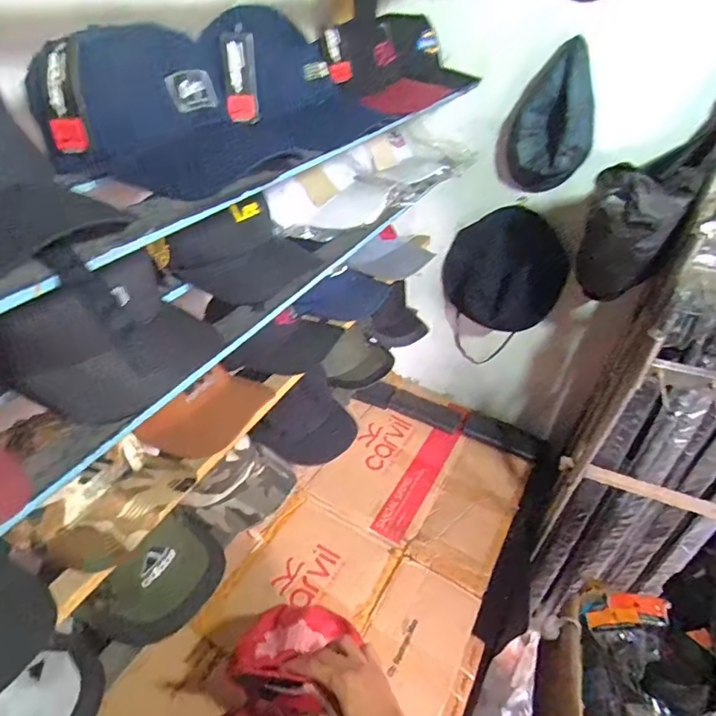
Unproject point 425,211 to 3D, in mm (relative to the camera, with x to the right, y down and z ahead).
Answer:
(161, -350, 1223)

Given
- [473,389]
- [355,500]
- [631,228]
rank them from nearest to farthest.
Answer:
[631,228]
[355,500]
[473,389]

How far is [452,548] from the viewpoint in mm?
1034

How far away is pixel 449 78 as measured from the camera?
929 mm

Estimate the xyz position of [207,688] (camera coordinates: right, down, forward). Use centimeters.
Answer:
(-24.4, 53.5, 82.8)

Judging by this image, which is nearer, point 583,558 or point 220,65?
point 220,65

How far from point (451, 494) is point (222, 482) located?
0.580 metres

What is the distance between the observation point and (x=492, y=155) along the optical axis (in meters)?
1.062

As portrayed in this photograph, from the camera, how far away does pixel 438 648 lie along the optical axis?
0.877 metres

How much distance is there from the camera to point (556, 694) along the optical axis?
861mm

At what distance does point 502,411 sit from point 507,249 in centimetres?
47.7

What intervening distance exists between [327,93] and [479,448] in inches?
35.70

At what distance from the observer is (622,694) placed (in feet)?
2.494

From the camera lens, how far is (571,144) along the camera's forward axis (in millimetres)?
940

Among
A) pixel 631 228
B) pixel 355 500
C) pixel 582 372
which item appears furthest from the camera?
pixel 582 372

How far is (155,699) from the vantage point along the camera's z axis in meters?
0.779

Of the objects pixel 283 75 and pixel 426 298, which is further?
pixel 426 298

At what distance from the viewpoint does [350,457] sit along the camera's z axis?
1.192 meters

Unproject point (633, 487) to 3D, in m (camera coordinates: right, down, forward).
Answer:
(0.500, 0.236, 0.928)

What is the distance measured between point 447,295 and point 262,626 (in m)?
0.868

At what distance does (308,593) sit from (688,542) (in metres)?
0.753

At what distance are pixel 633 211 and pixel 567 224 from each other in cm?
13.7

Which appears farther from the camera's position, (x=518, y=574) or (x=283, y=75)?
(x=518, y=574)
